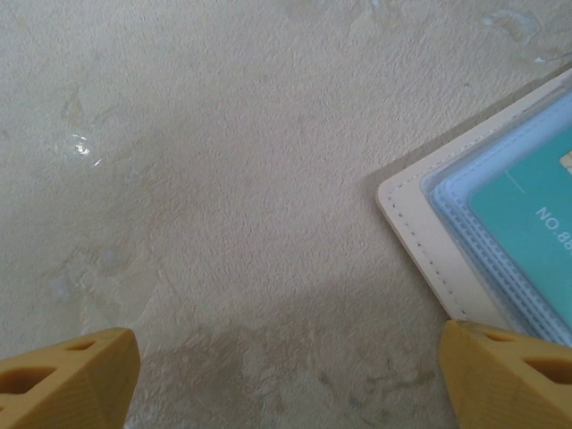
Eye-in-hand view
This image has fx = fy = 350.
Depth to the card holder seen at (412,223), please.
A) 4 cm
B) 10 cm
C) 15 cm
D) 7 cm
B
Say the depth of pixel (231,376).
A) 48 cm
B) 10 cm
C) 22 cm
B
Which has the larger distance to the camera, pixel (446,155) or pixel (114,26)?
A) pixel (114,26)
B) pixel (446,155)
A
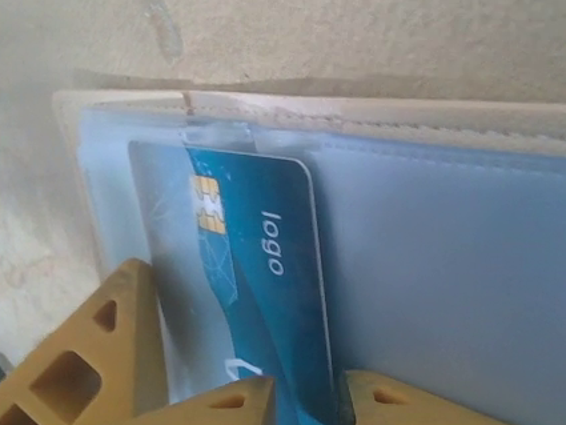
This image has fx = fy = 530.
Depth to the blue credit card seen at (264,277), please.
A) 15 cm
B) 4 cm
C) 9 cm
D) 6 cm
C
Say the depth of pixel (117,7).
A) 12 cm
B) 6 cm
A
